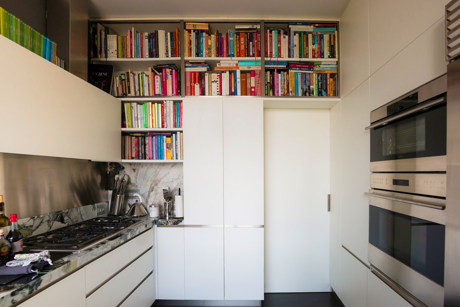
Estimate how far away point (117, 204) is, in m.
2.60
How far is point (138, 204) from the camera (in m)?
2.61
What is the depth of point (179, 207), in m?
2.61
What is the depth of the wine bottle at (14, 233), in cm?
142.0
